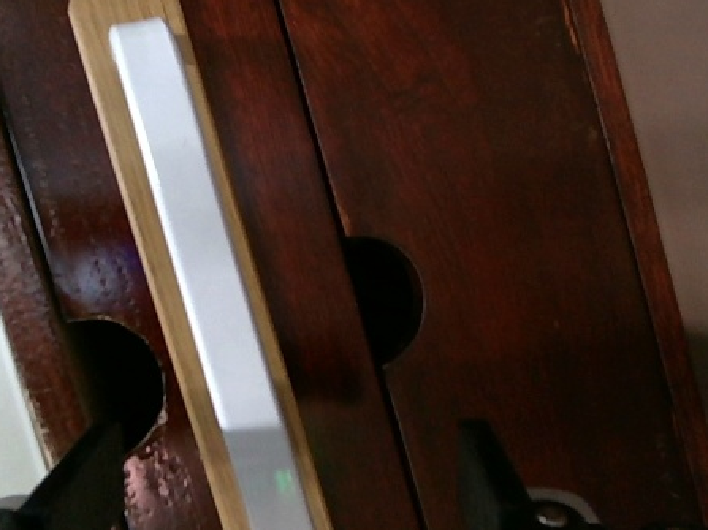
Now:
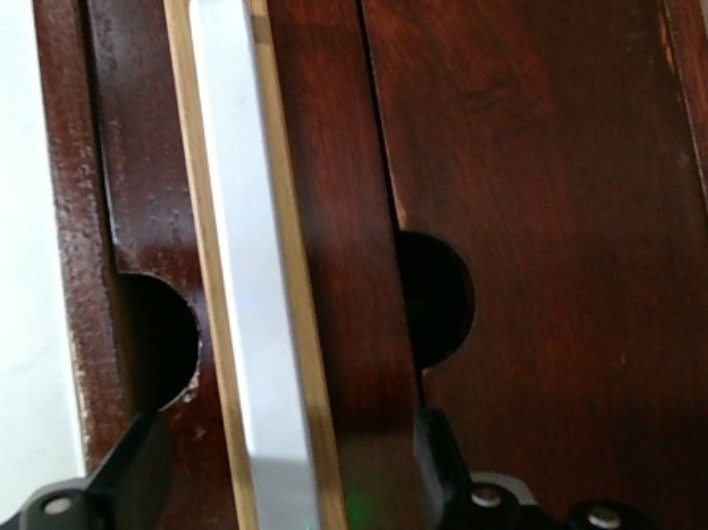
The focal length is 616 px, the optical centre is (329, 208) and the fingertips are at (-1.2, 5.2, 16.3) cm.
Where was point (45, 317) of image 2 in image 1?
out of view
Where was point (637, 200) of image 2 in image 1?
[556, 177]
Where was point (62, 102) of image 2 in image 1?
out of view
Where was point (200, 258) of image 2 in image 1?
[151, 292]
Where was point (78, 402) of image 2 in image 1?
[45, 461]
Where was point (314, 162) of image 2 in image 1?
[253, 180]
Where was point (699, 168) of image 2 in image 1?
[606, 141]
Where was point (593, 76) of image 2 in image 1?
[508, 64]
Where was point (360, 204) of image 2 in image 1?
[304, 217]
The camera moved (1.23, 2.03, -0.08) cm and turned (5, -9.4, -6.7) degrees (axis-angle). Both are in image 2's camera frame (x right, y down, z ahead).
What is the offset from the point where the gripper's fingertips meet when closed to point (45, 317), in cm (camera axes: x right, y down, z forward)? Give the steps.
Same point in image 1: out of view, so can't triangulate
Depth: about 17.0 cm
Right of the camera = (x - centre x) * depth / focal length = (45 - 329) * 17.0 / 616 = -7.8 cm
Down from the camera = (y - centre y) * depth / focal length = (317 - 208) * 17.0 / 616 = 3.0 cm
Offset = (right, down, depth) - fingertips = (-7.8, 3.0, 17.0) - (-1.2, 5.2, 16.3) = (-6.6, -2.2, 0.7) cm
Would the fingertips close on that exact spot? no
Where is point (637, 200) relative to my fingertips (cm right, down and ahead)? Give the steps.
Same point in image 1: (556, 177)
Lens distortion: small
Corrected for the turn = (556, 177) rotated by (-5, 9.4, 6.7) degrees = (679, 266)
Parallax in y = 266 - 200 = 66 px
Pixels from centre = 266 - 208 = 58 px
Depth = (focal length * move down - pixels from centre * move ahead) / parallax = (616 * 2.03 - 58 * (-0.08)) / 66 = (1250.48 - (-4.64)) / 66 = 1255.12 / 66 = 19.0 cm
Right of the camera = (x - centre x) * depth / focal length = (637 - 329) * 19.0 / 616 = 9.5 cm
Down from the camera = (y - centre y) * depth / focal length = (200 - 208) * 19.0 / 616 = -0.2 cm
Offset = (right, down, depth) - fingertips = (9.5, -0.2, 19.0) - (-1.2, 5.2, 16.3) = (10.7, -5.4, 2.7) cm
Would the fingertips close on that exact spot? no
